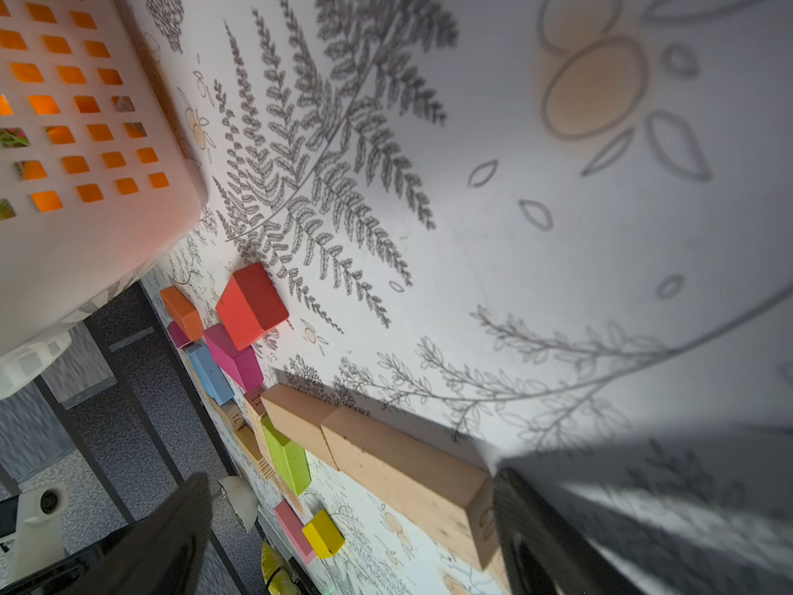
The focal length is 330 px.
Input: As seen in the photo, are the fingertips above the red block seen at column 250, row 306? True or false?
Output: false
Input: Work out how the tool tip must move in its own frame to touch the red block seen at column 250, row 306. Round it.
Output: 0.05 metres left, 0.02 metres up and 0.08 metres forward
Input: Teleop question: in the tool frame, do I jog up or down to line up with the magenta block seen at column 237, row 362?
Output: down
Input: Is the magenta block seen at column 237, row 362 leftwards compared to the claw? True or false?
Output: true
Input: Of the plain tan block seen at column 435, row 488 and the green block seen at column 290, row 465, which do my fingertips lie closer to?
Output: the plain tan block
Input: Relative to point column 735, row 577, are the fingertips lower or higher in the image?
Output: higher
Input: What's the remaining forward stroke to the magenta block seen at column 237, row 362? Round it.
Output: 0.12 metres
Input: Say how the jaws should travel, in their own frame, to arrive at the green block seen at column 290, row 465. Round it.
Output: 0.04 metres left, 0.12 metres down and 0.10 metres forward
